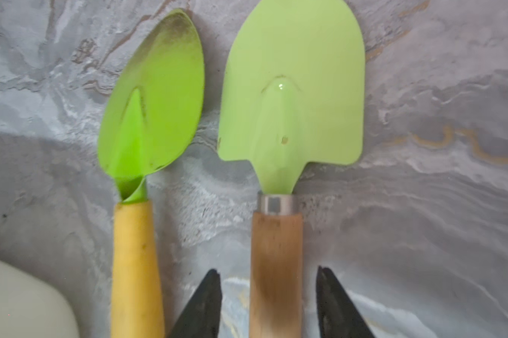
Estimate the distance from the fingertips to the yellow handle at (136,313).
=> 2.7 inches
